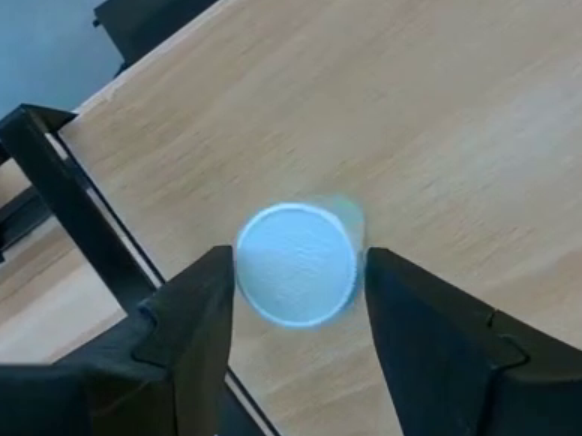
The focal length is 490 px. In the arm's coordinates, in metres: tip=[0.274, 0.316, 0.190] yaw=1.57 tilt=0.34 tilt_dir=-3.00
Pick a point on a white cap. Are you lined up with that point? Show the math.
White cap: at (299, 240)
Where the gripper would land: (309, 271)
Offset right in the image ~ -0.003 m
Offset up in the image ~ 0.008 m
Image right, in the arm's axes = (cos(yaw), sin(yaw)) = (cos(1.57), sin(1.57)) = (0.001, 1.000)
Image up, in the arm's axes = (-sin(yaw), cos(yaw)) = (-1.000, 0.001)
Move = offset right * image right + offset up * image up = -0.003 * (0.001, 1.000) + 0.008 * (-1.000, 0.001) = (-0.008, -0.003) m
Goal = tip + move = (0.274, 0.316) + (-0.008, -0.003) = (0.266, 0.313) m
Distance to move = sqrt((-0.008)**2 + (-0.003)**2) = 0.009 m
Lined up (within 0.02 m)? 0.009 < 0.02, so yes
